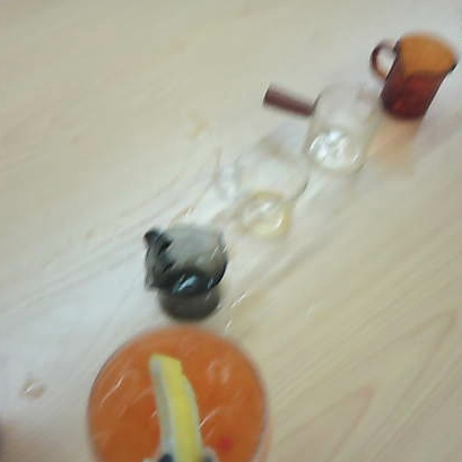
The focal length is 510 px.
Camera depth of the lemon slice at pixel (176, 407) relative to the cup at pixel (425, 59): closer.
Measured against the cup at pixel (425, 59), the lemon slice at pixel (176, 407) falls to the left in the image.
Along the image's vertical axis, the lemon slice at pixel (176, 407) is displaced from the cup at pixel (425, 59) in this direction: down.
